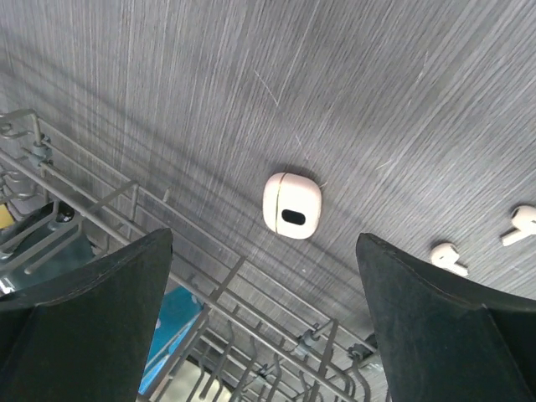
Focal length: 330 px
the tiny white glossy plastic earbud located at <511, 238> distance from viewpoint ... 207 mm
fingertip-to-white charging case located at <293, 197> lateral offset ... right by 20 mm
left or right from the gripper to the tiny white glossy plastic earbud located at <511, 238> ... right
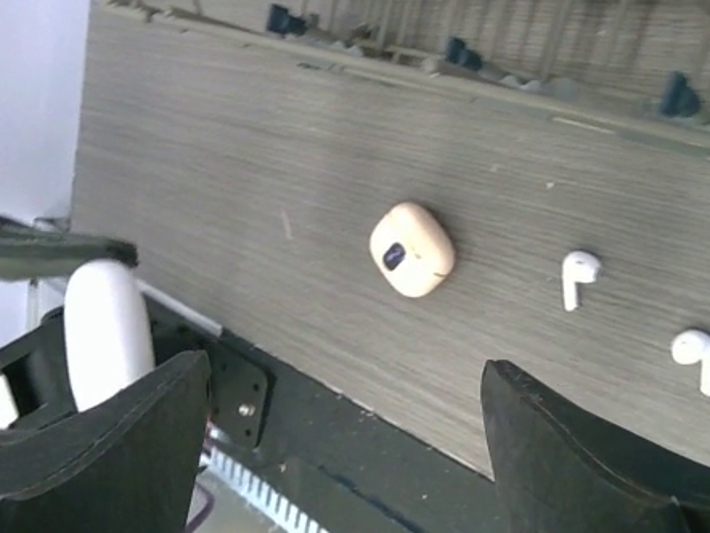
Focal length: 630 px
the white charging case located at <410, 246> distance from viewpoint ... 363 mm
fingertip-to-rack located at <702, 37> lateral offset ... right by 159 mm
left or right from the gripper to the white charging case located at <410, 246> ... right
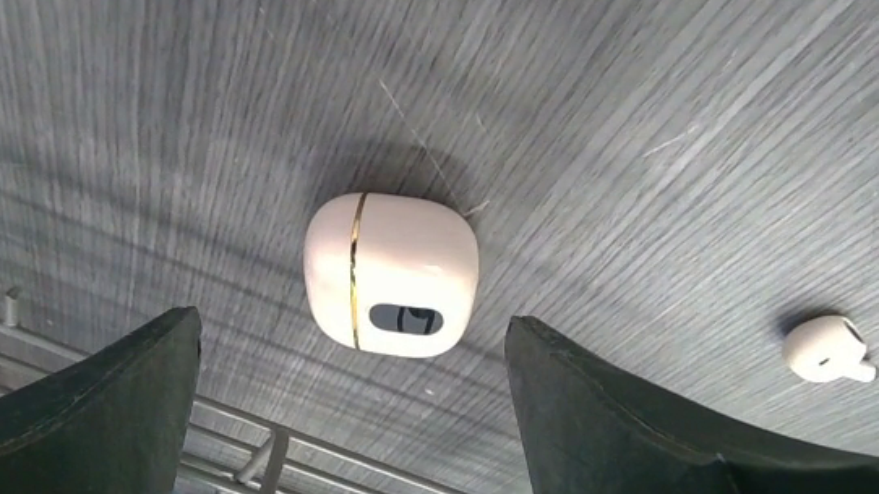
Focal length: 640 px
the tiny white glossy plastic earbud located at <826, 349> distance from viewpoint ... 158 mm
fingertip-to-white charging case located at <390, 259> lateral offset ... right by 9 mm
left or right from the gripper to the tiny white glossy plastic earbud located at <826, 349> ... right
